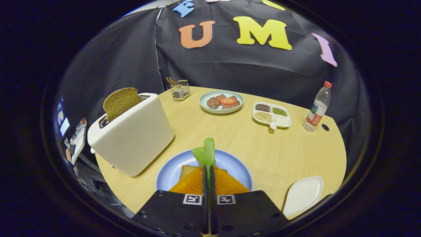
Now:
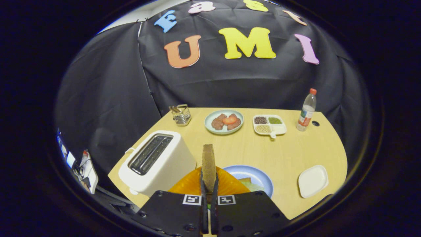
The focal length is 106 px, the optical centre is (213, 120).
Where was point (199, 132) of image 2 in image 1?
[191, 108]
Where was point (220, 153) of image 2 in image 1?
[204, 132]
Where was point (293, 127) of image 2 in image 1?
[299, 123]
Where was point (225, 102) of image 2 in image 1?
[231, 86]
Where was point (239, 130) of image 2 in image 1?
[235, 112]
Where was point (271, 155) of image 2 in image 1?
[264, 147]
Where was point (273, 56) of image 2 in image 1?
[289, 47]
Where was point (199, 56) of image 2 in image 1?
[210, 39]
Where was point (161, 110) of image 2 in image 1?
[166, 86]
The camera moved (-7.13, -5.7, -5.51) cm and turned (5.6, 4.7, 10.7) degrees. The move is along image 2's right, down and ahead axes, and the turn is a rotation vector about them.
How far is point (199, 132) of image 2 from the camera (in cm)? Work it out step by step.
In image 1: (191, 108)
Lens distortion: small
With the camera's turn undone = (191, 108) rotated by (-5.6, -4.7, -10.7) degrees = (181, 123)
Parallax in x = 181 - 199 = -18 px
Pixels from centre = 181 - 213 = -32 px
Depth = (focal length * move right - pixels from centre * move ahead) / parallax = (106 * (-7.13) - (-32) * (-5.51)) / (-18) = (-755.78 - 176.32) / (-18) = -932.1 / (-18) = 51.8 cm
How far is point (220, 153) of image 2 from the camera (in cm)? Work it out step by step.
In image 1: (204, 132)
Lens distortion: too large to triangulate
Depth: about 38.0 cm
